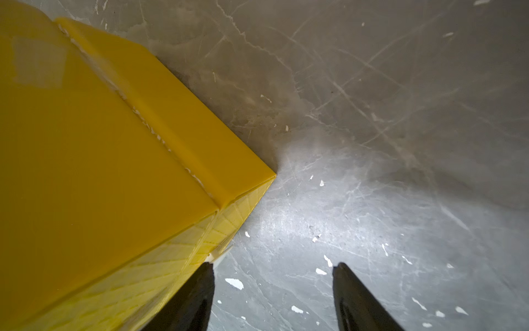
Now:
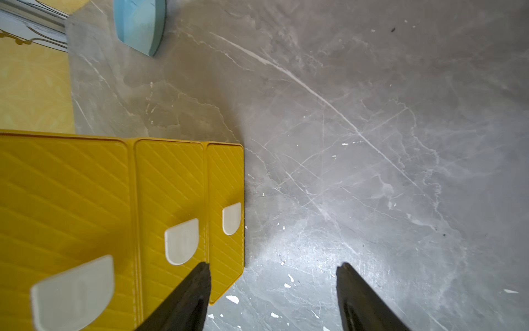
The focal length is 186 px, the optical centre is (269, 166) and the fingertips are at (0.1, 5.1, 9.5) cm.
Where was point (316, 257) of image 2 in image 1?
[380, 232]
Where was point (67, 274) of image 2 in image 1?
out of view
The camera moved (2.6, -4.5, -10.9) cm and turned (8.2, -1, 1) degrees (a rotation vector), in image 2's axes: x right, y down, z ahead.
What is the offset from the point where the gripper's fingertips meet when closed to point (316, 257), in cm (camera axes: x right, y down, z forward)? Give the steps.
In image 1: (380, 232)
Lens distortion: small
Corrected for the turn = (380, 232) rotated by (-8.2, 1, -1) degrees = (393, 263)
Disparity in x = 393 - 316 = 77 px
Pixels from centre = 393 - 269 = 124 px
Depth = (focal length * move right - pixels from centre * move ahead) / disparity = (186 * 2.6 - 124 * (-10.9)) / 77 = (483.6 - (-1351.6)) / 77 = 1835.2 / 77 = 23.8 cm
Right of the camera ~ 6.1 cm
Down from the camera ~ 10.9 cm
Offset = (right, down, depth) - fingertips = (6.1, 10.9, 23.8) - (0.1, 5.1, 9.5) = (6.0, 5.8, 14.3) cm
Would closing now pinch that exact spot? no
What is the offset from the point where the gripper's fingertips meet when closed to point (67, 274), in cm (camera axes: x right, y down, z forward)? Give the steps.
In image 1: out of view, so can't triangulate
Depth ~ 11.5 cm
Right of the camera ~ -12.5 cm
Down from the camera ~ 6.2 cm
Offset = (right, down, depth) - fingertips = (-12.5, 6.2, 11.5) - (0.1, 5.1, 9.5) = (-12.6, 1.1, 2.0) cm
Would closing now pinch that exact spot? no
